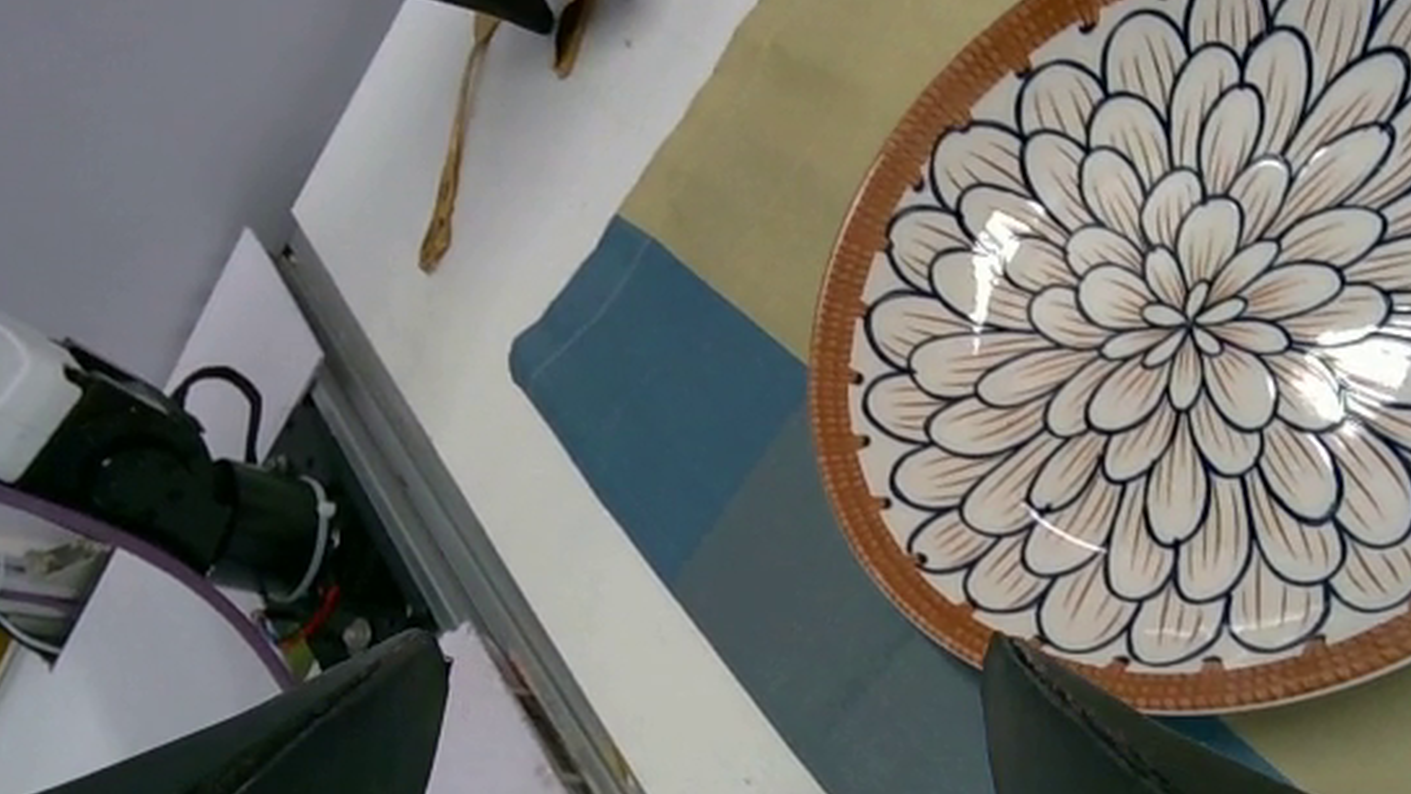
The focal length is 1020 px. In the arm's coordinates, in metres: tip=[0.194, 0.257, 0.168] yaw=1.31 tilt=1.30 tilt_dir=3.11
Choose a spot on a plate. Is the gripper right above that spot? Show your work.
Plate: at (1202, 333)
Spot straight below the gripper: (1093, 759)
Offset right in the image ≈ 0.042 m
Offset up in the image ≈ 0.104 m
Image right, in the arm's axes = (cos(yaw), sin(yaw)) = (cos(1.31), sin(1.31)) = (0.258, 0.966)
Image up, in the arm's axes = (-sin(yaw), cos(yaw)) = (-0.966, 0.258)
Move = offset right × image right + offset up × image up = 0.042 × (0.258, 0.966) + 0.104 × (-0.966, 0.258) = (-0.090, 0.067) m
Target = tip + move = (0.194, 0.257) + (-0.090, 0.067) = (0.104, 0.324) m
Length of the move = √((-0.090)² + 0.067²) = 0.112 m
Lined up (within 0.02 m)? 0.112 ≥ 0.02, so no
